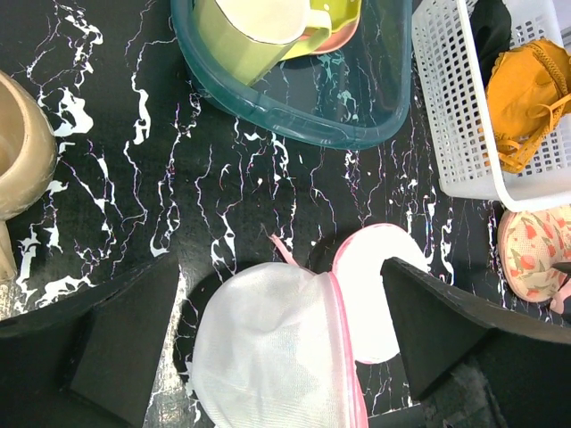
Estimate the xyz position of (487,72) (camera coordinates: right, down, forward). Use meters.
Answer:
(0.301, -0.217, 0.516)

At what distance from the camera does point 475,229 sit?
54.0cm

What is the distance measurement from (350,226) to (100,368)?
0.352m

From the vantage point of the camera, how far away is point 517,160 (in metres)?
0.536

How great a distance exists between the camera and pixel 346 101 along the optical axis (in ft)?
1.439

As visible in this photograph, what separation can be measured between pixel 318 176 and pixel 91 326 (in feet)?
1.106

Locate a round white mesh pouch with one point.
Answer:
(268, 348)

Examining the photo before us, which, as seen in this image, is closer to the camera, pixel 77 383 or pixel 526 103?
pixel 77 383

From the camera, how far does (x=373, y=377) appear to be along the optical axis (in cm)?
40.3

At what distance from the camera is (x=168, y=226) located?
12.23 inches

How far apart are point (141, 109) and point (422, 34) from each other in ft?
1.323

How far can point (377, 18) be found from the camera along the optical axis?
491mm

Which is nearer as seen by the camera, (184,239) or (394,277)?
(394,277)

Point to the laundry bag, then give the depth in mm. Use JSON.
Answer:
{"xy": [535, 245], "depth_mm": 552}

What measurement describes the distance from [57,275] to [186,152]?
5.83 inches

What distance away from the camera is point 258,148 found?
0.367m

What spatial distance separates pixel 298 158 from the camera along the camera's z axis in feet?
1.282

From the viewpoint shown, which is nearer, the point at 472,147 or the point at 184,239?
the point at 184,239

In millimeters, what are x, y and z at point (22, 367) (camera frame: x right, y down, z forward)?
(-47, 27, 62)
